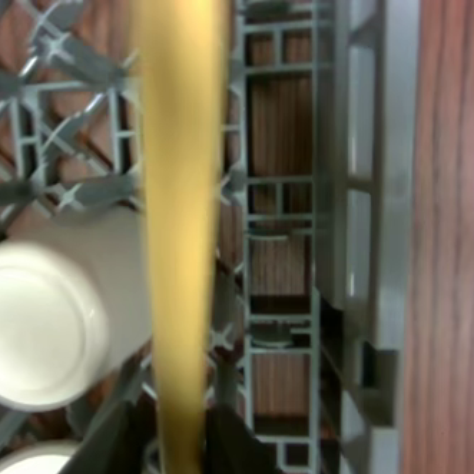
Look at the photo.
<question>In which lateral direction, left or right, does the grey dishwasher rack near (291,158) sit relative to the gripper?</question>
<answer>right</answer>
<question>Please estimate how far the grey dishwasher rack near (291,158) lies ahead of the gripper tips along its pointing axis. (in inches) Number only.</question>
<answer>6.5</answer>
